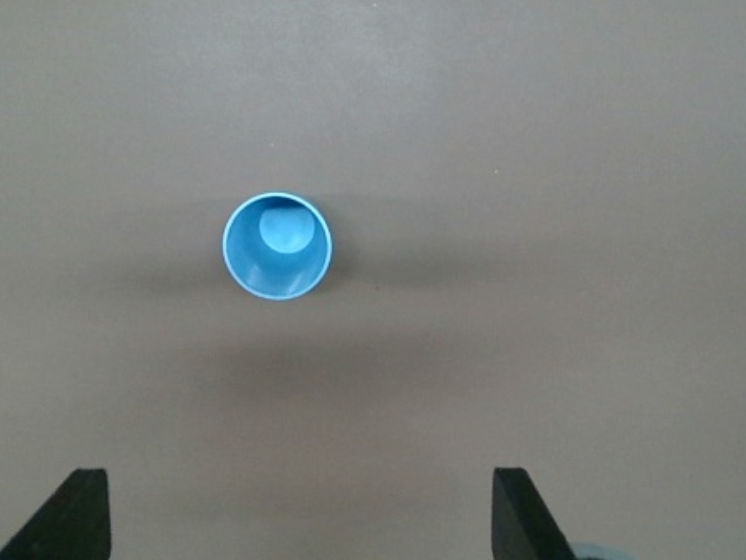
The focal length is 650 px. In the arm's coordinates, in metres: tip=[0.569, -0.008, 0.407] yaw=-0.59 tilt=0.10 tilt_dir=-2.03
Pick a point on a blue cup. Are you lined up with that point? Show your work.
Blue cup: at (277, 237)
Where the gripper would land: (325, 229)
Gap right in the picture: about -0.044 m
Gap up in the picture: about -0.014 m
Picture right, in the arm's axes = (cos(yaw), sin(yaw)) = (cos(-0.59), sin(-0.59)) = (0.831, -0.556)
Picture up, in the arm's axes = (-sin(yaw), cos(yaw)) = (0.556, 0.831)
Move = gap right * picture right + gap up * picture up = -0.044 * (0.831, -0.556) + (-0.014) * (0.556, 0.831) = (-0.044, 0.013) m
Goal = tip + move = (0.569, -0.008) + (-0.044, 0.013) = (0.525, 0.005) m
Length of the move = sqrt((-0.044)^2 + 0.013^2) = 0.046 m
Lined up (within 0.02 m)? 0.046 >= 0.02, so no
